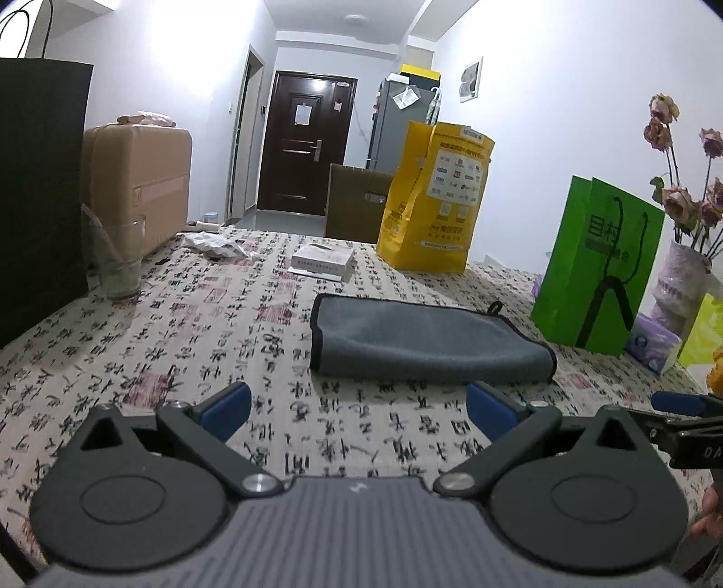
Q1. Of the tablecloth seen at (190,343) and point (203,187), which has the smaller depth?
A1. the tablecloth seen at (190,343)

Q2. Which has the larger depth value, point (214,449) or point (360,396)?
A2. point (360,396)

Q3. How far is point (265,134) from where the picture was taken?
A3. 429.8 cm

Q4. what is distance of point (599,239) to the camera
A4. 42.2 cm

